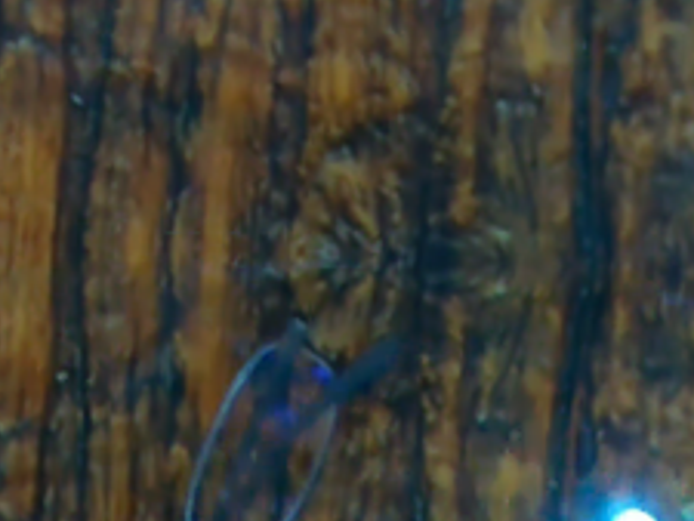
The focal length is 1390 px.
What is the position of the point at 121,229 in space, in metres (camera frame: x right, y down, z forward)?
(-0.050, -0.007, 0.309)

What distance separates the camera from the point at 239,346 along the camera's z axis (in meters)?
0.312

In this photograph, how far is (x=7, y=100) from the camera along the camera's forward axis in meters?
0.307

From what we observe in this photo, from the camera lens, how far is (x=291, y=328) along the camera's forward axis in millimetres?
303

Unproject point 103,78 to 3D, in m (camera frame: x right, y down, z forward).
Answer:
(-0.054, -0.041, 0.310)

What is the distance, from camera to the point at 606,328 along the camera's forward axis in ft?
1.054

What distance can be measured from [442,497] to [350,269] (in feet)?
0.181

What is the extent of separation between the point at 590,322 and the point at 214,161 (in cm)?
9.2

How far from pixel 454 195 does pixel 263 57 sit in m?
0.053

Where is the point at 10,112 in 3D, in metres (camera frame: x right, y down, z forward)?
(-0.075, -0.033, 0.307)

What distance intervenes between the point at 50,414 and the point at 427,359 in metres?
0.086

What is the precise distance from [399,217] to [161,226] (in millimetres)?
53

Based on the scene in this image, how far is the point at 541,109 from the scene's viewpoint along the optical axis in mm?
321

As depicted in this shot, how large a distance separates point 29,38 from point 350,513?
12.9 centimetres

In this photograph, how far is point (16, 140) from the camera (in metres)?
0.307

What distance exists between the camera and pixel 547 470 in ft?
1.046

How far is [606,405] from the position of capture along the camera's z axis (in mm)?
321

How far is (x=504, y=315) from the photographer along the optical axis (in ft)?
1.046
